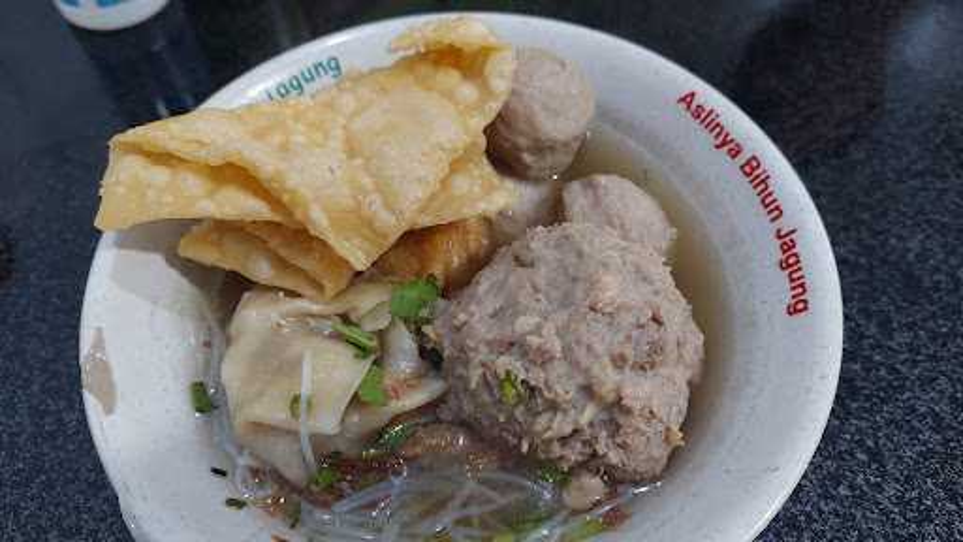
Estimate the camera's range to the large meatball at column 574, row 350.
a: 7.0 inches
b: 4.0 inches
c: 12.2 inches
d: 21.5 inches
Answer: c
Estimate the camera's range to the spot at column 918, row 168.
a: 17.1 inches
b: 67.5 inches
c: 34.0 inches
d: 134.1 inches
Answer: a
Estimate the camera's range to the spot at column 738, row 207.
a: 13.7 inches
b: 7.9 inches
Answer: a
